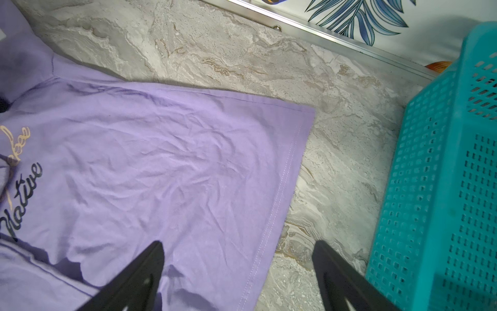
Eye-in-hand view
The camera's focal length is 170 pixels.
Toward which side of the photo does the teal plastic basket @ 432,267 have to be moved to sit in line with the gripper? -> Left.
Could you work out how the teal plastic basket @ 432,267 must move to reach the lavender fabric @ 138,163, in terms of the camera's left/right, up/down and forward/back? -> 12.9 inches left / 3.1 inches up / 4.4 inches forward.
